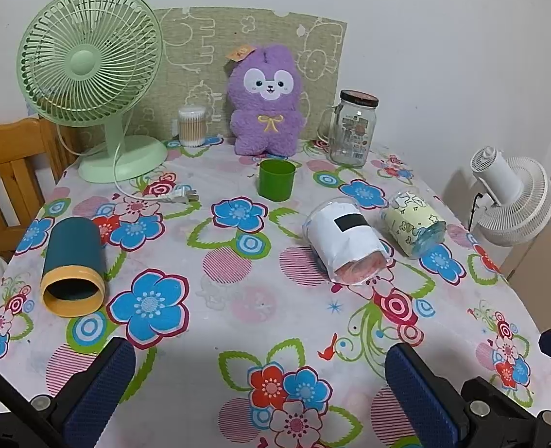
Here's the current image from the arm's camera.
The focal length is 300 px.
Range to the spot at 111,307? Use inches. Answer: 10.0 in
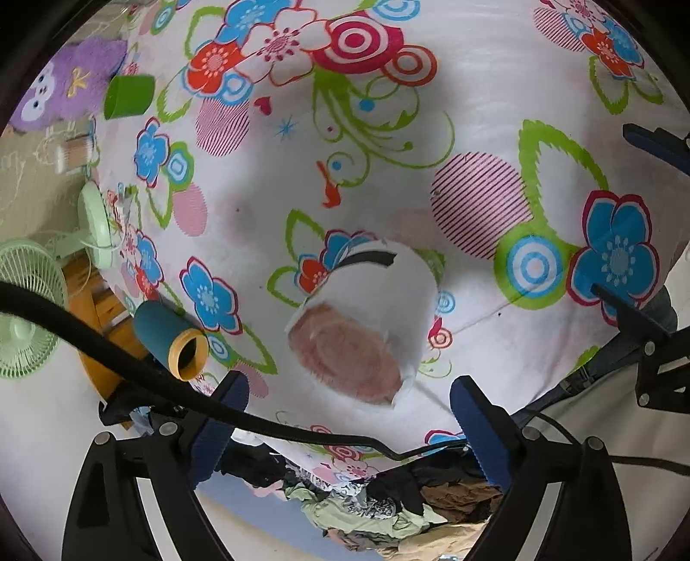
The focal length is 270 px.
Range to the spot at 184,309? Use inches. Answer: 10.8 in
